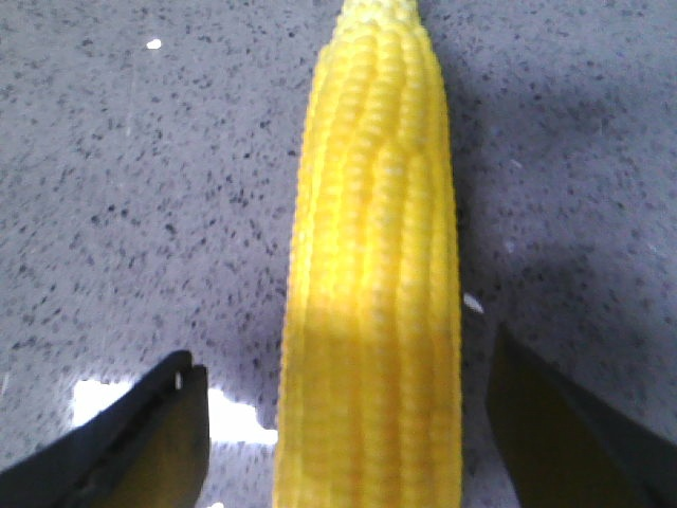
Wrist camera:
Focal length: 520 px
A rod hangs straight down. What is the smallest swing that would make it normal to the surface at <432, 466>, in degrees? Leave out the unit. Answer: 34
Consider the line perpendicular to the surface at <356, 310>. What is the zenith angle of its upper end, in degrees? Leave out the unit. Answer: 5
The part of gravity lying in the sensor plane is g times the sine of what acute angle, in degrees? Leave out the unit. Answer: 5
